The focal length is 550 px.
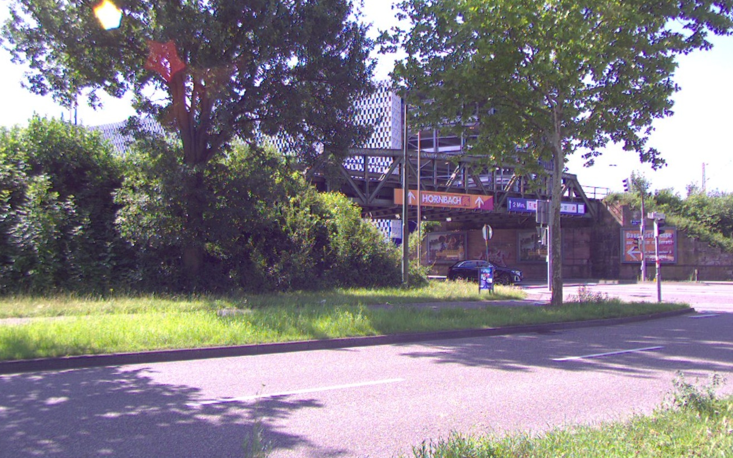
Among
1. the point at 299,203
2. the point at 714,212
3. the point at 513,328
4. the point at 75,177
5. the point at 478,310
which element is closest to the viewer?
the point at 513,328

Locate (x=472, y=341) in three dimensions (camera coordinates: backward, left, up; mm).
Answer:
(-10635, -2013, -2077)

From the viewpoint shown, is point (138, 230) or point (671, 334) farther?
point (138, 230)

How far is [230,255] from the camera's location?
22713 millimetres

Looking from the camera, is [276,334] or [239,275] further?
[239,275]

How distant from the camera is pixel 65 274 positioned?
19000 mm

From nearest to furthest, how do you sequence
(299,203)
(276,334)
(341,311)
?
1. (276,334)
2. (341,311)
3. (299,203)

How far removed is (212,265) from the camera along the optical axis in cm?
2077

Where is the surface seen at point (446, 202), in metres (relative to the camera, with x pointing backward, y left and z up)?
(-39.63, -5.59, 1.80)

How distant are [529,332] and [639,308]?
626 centimetres

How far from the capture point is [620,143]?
1938cm

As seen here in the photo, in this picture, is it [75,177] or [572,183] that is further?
[572,183]

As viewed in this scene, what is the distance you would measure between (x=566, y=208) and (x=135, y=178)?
36.5 meters

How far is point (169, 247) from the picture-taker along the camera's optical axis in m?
22.0

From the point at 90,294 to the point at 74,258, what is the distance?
1.98 meters

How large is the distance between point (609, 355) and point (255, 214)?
15.2m

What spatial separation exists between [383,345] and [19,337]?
610cm

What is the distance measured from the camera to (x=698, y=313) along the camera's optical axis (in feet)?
55.0

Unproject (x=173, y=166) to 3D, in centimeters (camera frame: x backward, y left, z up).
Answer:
(-1973, 714, 221)

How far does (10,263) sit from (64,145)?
22.0 ft

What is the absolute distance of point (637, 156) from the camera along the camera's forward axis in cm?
1934

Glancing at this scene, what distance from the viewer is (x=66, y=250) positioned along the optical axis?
19.1m

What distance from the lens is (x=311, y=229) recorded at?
25255 mm
